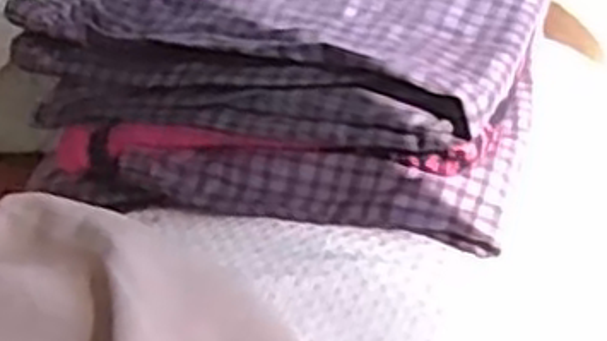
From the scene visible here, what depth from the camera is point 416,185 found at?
23.63 inches

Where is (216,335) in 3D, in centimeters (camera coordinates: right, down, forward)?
(-4.0, 7.6, 51.9)

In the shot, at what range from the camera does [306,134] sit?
1.990 ft

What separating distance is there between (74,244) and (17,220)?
2.66 inches

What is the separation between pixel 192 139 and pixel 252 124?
0.037 meters

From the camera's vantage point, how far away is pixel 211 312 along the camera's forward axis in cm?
53.4

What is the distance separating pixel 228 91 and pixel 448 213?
141 millimetres

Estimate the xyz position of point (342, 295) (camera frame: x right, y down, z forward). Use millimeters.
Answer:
(20, 63, 561)

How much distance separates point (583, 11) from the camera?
6.827ft

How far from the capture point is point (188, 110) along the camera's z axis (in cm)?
63.1

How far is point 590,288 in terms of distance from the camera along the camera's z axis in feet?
4.521

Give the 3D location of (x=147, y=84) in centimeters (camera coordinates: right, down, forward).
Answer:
(-9.0, -5.0, 64.4)

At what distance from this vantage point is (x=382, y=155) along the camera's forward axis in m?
0.609

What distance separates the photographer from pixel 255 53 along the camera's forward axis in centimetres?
60.6

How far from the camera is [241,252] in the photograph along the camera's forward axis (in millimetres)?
590
